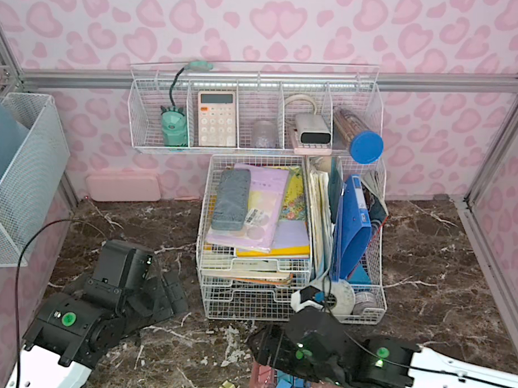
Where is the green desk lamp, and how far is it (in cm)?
(174, 119), 92.7 cm
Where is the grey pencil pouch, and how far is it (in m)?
(233, 195), 0.896 m
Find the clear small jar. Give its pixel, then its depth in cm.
(264, 133), 96.9 cm
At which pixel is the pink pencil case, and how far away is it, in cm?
(98, 187), 120.3 cm
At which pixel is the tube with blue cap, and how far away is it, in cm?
(366, 146), 84.8 cm
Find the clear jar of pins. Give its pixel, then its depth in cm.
(363, 301), 94.8 cm
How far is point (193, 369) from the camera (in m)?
0.912
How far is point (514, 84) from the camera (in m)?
0.970
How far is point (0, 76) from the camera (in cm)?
92.4
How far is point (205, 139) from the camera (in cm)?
97.2
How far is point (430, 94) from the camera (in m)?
1.019
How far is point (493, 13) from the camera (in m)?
0.875
